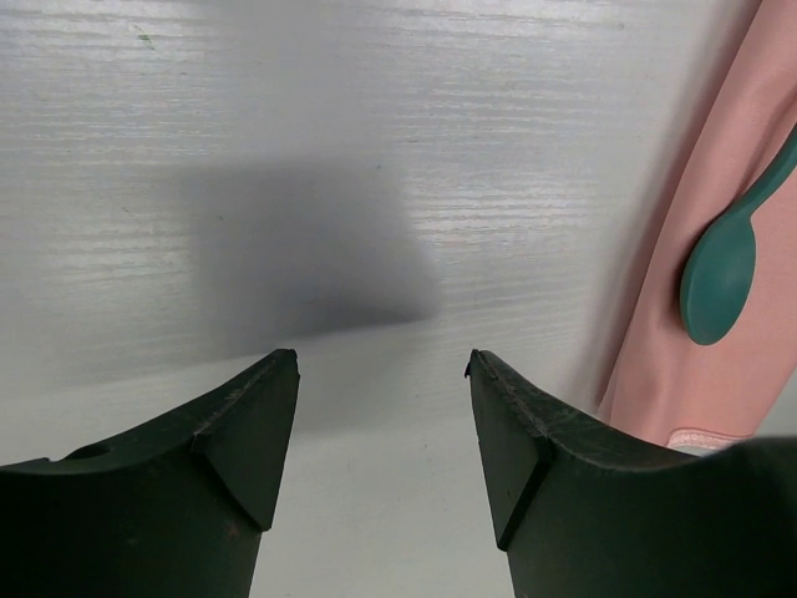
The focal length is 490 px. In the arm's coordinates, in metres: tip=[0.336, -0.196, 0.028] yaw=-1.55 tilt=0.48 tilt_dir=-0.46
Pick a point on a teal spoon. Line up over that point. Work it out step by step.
Teal spoon: at (720, 267)
Going straight down, the gripper lands at: (373, 332)
Error right in the image: about 0.119 m
Error up in the image: about 0.018 m
Image right, in the arm's axes = (cos(yaw), sin(yaw)) = (cos(-1.55), sin(-1.55)) = (0.021, -1.000)
Image up, in the arm's axes = (-sin(yaw), cos(yaw)) = (1.000, 0.021)
Move = error right * image right + error up * image up = 0.119 * (0.021, -1.000) + 0.018 * (1.000, 0.021) = (0.020, -0.119) m
Target = tip + move = (0.336, -0.196) + (0.020, -0.119) = (0.356, -0.315) m
Length of the move = sqrt(0.020^2 + (-0.119)^2) = 0.121 m
Already lined up (within 0.02 m)? 0.121 >= 0.02, so no
